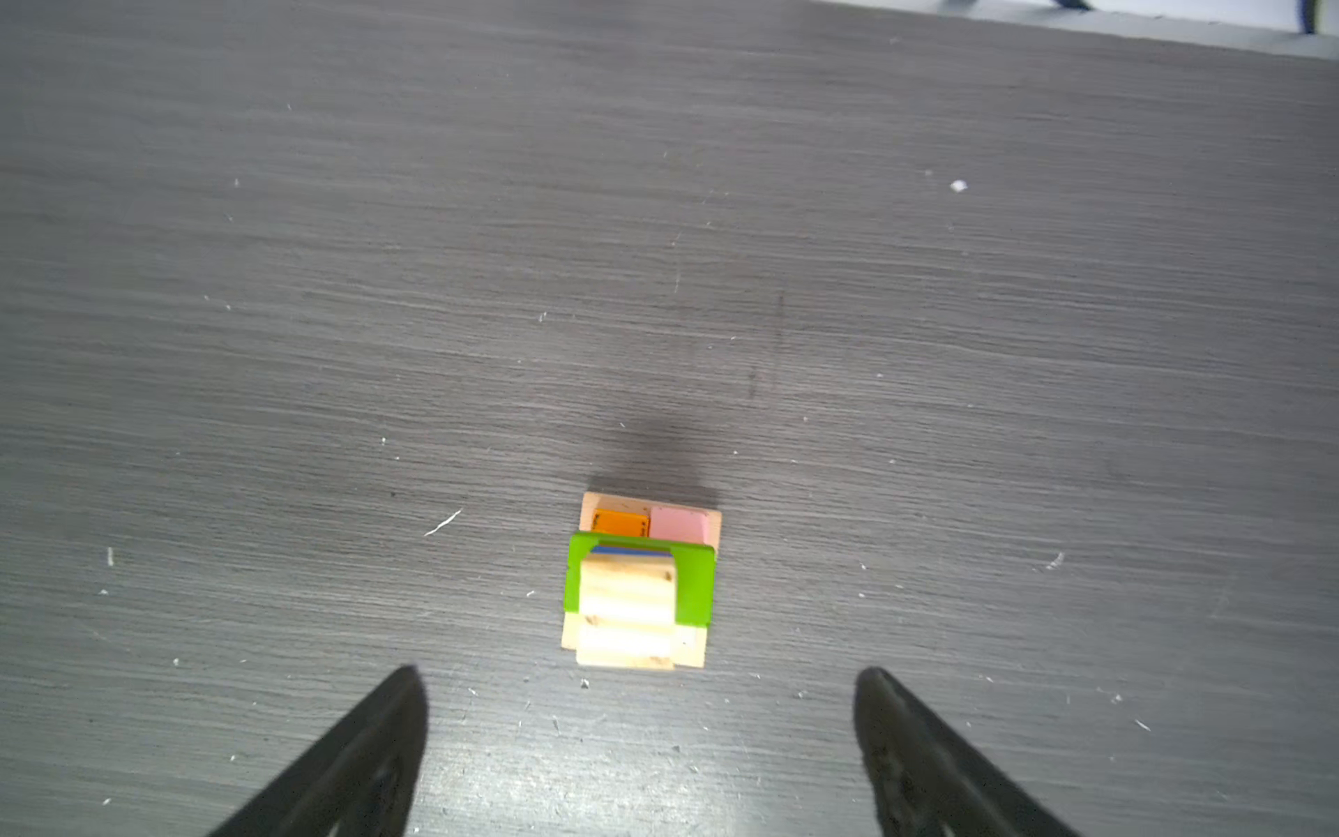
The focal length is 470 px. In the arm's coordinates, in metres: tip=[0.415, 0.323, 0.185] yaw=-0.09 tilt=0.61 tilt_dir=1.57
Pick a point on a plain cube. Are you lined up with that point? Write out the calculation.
Plain cube: at (629, 616)
Spot straight below the gripper: (646, 620)
Gap right in the image: about -0.005 m
Gap up in the image: about 0.001 m
Image right, in the arm's axes = (cos(yaw), sin(yaw)) = (cos(-0.09), sin(-0.09)) = (0.996, -0.090)
Image up, in the arm's axes = (-sin(yaw), cos(yaw)) = (0.090, 0.996)
Move = gap right * image right + gap up * image up = -0.005 * (0.996, -0.090) + 0.001 * (0.090, 0.996) = (-0.005, 0.001) m
Goal = tip + move = (0.415, 0.323) + (-0.005, 0.001) = (0.410, 0.324) m
Distance to move = sqrt((-0.005)^2 + 0.001^2) = 0.005 m
Lined up (within 0.02 m)? 0.005 < 0.02, so yes
